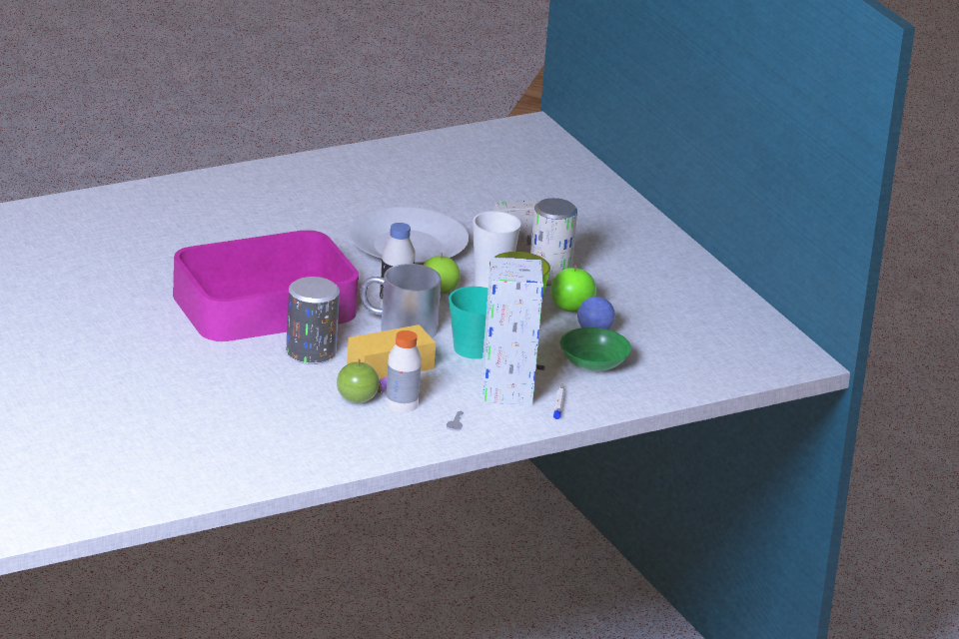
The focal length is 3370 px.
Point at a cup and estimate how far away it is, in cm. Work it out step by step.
Position in the image: (469, 320)
Edges: (463, 356), (469, 287)
Size in pixels = sqrt((469 - 463)^2 + (356 - 287)^2) = 69 px
Actual size ≈ 10.5 cm
Depth = focal length * actual size / size in pixels = 3370 * 10.5 / 69 = 512.8 cm
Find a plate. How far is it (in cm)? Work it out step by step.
Position in the image: (423, 237)
Edges: (350, 224), (467, 244)
Size in pixels = sqrt((467 - 350)^2 + (244 - 224)^2) = 119 px
Actual size ≈ 18.6 cm
Depth = focal length * actual size / size in pixels = 3370 * 18.6 / 119 = 526.7 cm
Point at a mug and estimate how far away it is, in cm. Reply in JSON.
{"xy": [407, 298], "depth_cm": 495.1}
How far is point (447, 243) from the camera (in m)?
5.257
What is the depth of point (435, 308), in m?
4.981
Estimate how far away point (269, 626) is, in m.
5.488
